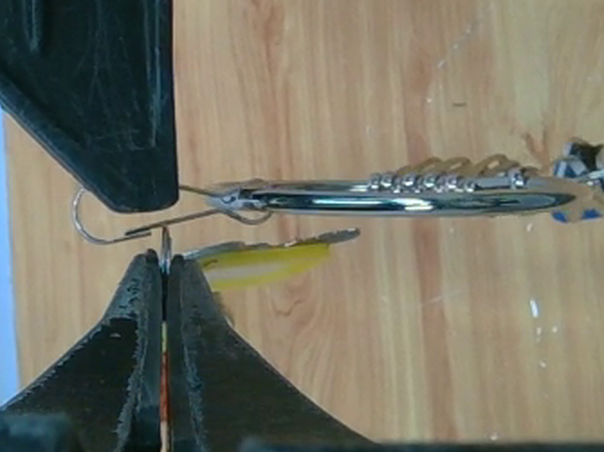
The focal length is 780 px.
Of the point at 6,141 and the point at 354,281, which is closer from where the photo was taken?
the point at 354,281

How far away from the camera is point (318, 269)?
1.555 ft

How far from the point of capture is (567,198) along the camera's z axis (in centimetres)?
37.2

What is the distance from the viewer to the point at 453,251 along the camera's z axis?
16.46 inches

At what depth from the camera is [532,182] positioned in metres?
0.380

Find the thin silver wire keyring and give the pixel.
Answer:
[89, 222]

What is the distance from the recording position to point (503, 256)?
402 millimetres

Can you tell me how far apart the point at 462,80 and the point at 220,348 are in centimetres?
33.5

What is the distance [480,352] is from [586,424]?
5.6 centimetres

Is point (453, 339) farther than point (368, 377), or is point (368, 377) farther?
point (368, 377)

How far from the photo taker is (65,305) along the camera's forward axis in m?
0.651

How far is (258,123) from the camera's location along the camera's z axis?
1.633 feet

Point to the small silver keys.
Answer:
(460, 184)

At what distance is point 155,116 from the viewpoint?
0.138 m

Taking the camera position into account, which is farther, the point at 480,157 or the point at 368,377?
the point at 368,377

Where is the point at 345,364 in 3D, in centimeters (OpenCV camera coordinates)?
(2.3, 8.0, 46.7)

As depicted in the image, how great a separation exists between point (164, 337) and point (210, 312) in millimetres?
11

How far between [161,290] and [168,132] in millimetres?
32

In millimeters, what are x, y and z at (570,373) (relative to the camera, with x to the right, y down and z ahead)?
(121, 67, 386)
